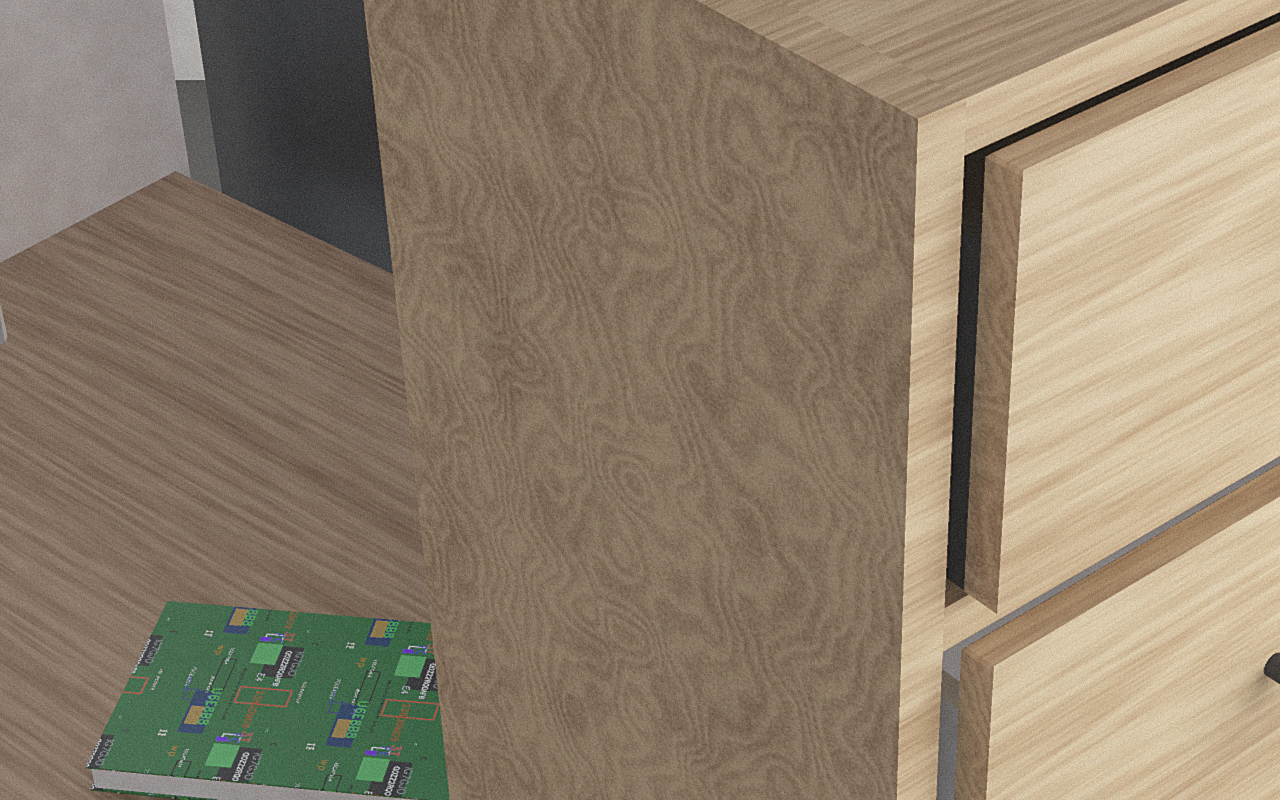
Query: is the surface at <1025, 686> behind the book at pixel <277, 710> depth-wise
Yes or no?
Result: no
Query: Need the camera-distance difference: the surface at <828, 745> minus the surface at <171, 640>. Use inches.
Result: Roughly -25.1 inches.
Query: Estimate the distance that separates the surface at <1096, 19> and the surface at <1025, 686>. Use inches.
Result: Around 7.1 inches.
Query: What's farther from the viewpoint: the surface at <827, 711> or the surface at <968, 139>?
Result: My answer is the surface at <827, 711>.
